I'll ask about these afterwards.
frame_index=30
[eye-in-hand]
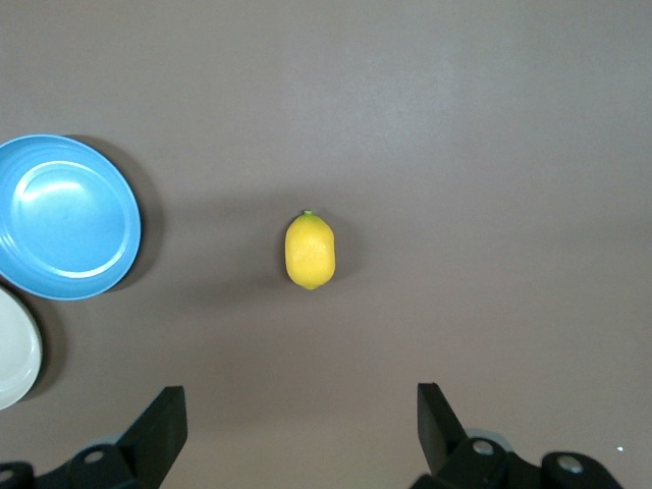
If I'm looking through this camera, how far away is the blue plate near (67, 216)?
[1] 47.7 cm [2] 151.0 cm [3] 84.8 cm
[1]
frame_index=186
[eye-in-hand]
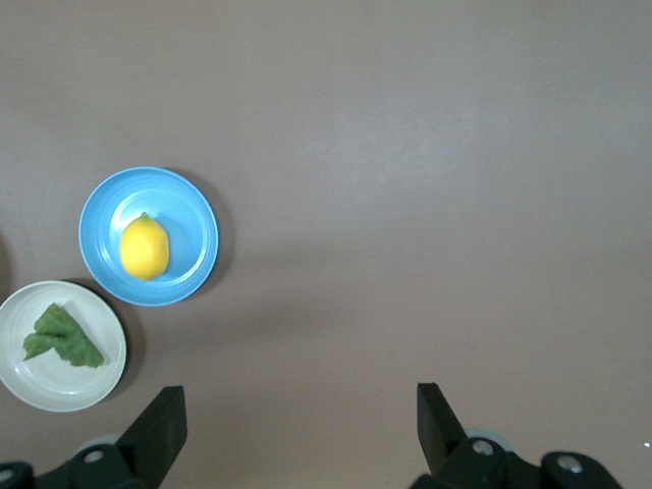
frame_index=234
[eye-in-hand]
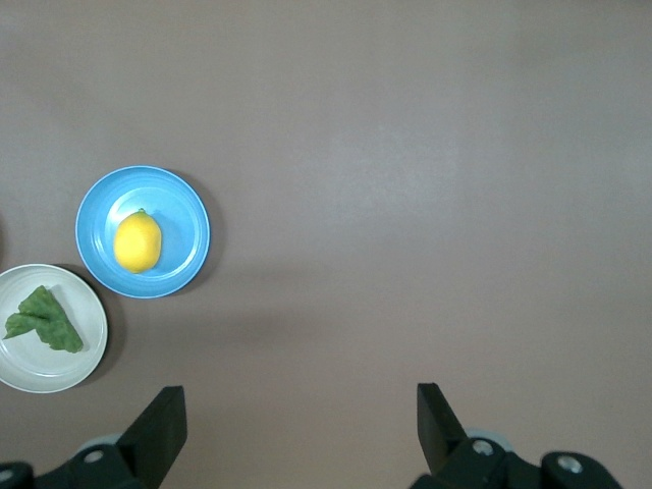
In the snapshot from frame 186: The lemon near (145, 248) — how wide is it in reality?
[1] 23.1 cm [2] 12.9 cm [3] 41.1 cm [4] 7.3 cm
[4]
